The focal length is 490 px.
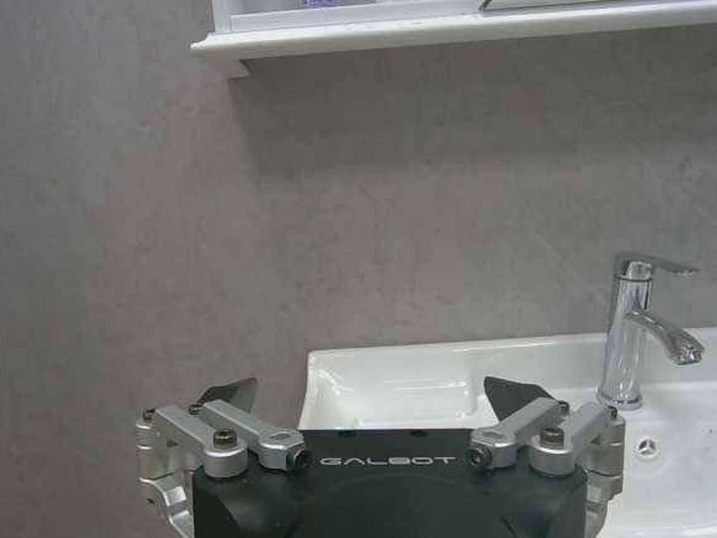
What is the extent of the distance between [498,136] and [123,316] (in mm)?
553

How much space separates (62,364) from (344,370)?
406 millimetres

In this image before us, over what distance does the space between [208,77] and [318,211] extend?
8.43 inches

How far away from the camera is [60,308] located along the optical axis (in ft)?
2.18

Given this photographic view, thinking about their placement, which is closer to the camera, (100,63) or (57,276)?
(100,63)

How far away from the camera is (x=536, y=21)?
48.3cm

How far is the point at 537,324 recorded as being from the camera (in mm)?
667

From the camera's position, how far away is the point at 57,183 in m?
0.63

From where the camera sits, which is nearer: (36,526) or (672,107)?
(672,107)

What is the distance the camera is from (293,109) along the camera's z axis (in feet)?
2.00

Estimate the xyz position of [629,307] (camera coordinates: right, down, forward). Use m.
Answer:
(0.313, 0.045, 0.571)

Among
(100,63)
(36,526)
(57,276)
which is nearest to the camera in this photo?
(100,63)

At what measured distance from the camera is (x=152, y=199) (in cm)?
63.3

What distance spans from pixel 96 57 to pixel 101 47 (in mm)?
14

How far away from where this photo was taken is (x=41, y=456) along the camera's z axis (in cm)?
71.3

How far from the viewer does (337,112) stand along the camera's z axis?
61.0 cm

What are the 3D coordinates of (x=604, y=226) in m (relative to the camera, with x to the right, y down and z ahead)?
(0.318, -0.055, 0.639)

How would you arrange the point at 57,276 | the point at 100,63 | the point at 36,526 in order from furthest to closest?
the point at 36,526 → the point at 57,276 → the point at 100,63

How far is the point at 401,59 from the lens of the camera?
1.959 ft

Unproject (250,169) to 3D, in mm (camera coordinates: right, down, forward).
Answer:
(-139, -127, 625)

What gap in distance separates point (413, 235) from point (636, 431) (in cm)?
34.9

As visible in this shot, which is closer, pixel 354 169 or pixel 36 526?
pixel 354 169

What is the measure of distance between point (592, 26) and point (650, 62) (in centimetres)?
15.8
